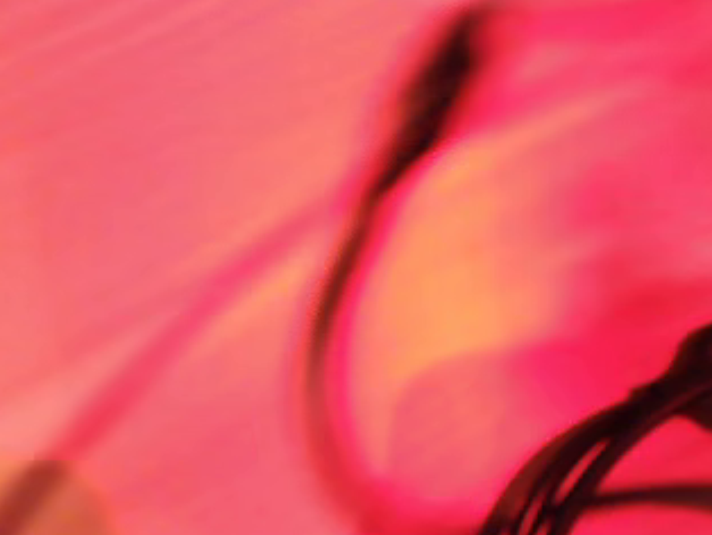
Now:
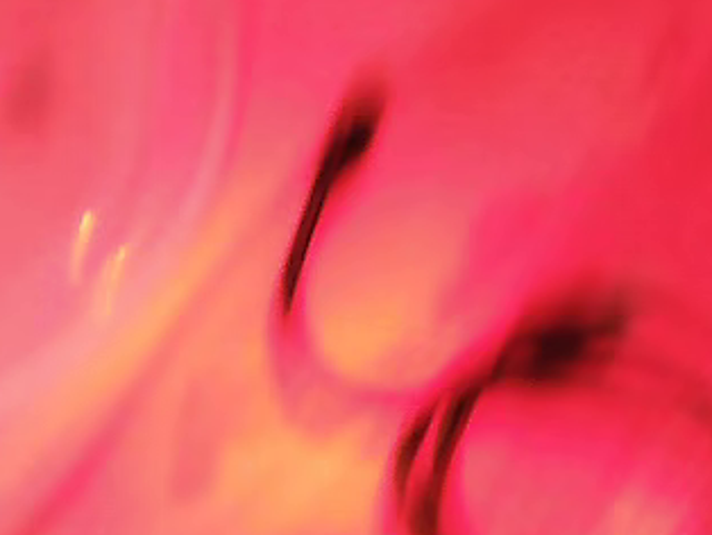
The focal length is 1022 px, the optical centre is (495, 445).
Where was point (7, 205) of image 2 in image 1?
out of view
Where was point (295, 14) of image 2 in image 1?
out of view
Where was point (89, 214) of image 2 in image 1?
out of view
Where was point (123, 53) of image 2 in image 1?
out of view
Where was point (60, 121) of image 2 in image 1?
out of view
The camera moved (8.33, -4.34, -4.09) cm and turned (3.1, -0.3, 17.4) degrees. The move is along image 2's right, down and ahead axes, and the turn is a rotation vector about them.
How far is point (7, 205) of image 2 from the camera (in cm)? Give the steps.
In image 1: out of view, so can't triangulate
Depth ≈ 18.6 cm
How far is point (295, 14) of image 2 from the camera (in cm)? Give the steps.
In image 1: out of view, so can't triangulate
Depth ≈ 21.6 cm
